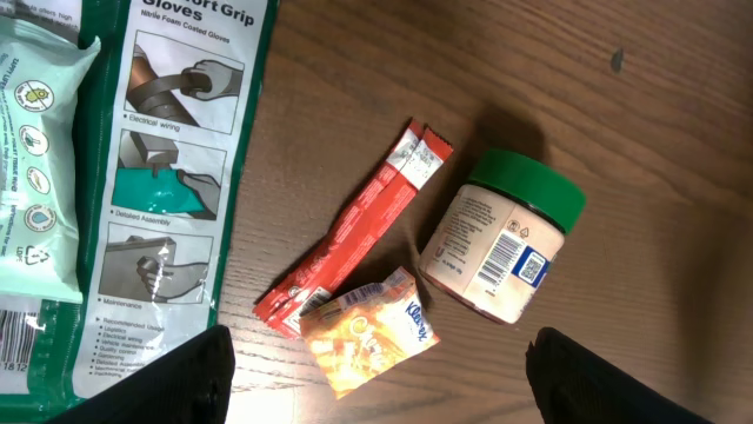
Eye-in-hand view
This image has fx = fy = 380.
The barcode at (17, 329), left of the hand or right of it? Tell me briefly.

The answer is left.

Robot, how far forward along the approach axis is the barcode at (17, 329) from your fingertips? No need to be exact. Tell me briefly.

Around 7 cm forward.

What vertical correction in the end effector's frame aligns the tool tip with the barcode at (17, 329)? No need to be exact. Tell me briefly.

Move the gripper 6 cm down.

